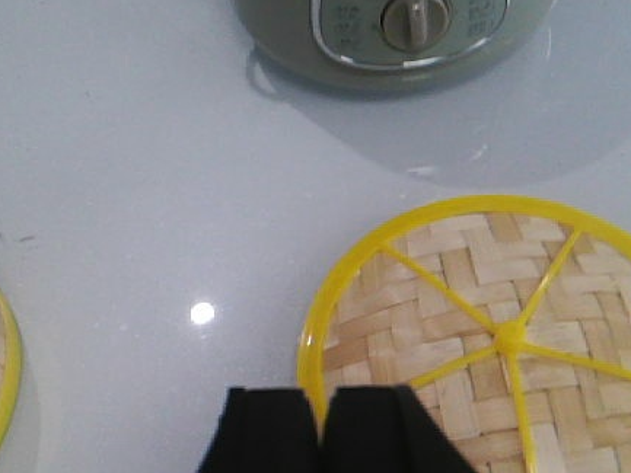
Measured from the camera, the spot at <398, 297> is 0.398 m away.
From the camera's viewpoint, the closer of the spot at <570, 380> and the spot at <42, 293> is the spot at <570, 380>.
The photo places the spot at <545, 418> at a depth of 0.346 m.
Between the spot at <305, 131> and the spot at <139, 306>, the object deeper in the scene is the spot at <305, 131>.
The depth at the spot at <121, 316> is 0.443 m.
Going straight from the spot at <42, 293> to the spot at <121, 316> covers 0.057 m.
